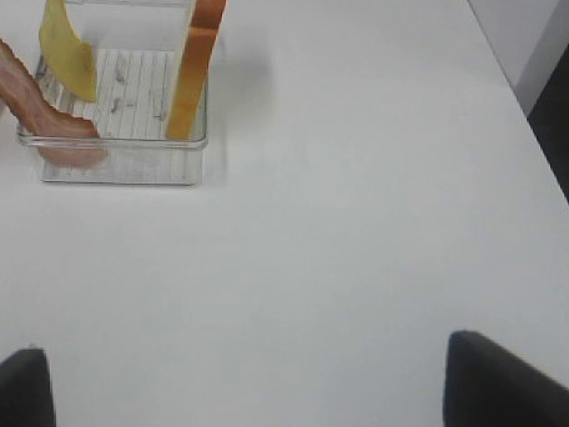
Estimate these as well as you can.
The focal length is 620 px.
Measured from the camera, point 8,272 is 39.9 centimeters away.
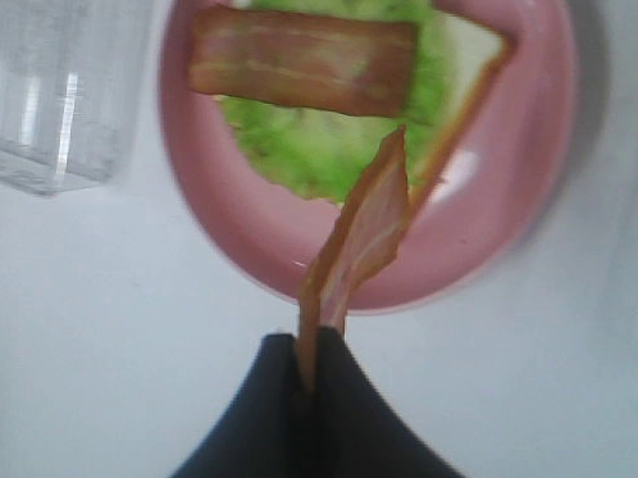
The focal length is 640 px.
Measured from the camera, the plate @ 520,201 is 27.0 centimeters away.
